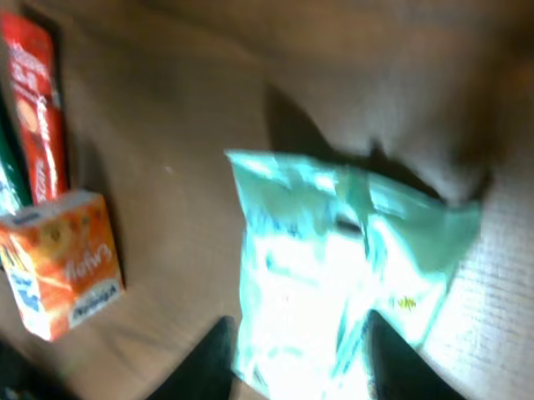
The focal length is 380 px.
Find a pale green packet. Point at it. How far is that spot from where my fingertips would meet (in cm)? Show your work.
Where the fingertips would meet: at (291, 345), depth ≈ 9.5 cm
Pale green packet: at (356, 244), depth ≈ 11.4 cm
Ahead = object depth − fingertip depth = 11.4 − 9.5 = 1.9 cm
Right of the fingertips ≈ 2.0 cm
Down from the fingertips ≈ -2.4 cm
Distance = √(ahead² + right² + down²) = √(1.9² + 2.0² + (-2.4)²) = 3.7 cm
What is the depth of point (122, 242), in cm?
22.7
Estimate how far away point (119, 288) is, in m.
0.243
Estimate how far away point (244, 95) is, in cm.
13.9
